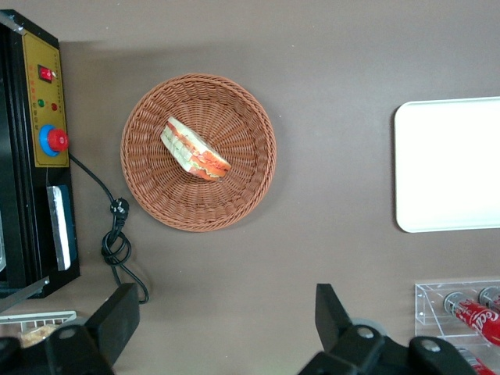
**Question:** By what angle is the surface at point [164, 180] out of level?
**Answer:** 6 deg

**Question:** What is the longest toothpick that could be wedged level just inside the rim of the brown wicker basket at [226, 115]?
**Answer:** 27.3 centimeters

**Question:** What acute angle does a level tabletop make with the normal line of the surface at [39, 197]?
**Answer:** 3 deg

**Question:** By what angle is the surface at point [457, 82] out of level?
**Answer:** 0 deg

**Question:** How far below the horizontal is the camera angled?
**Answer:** 86 deg

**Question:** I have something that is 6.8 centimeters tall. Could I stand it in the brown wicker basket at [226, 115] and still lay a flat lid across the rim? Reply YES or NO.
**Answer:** NO

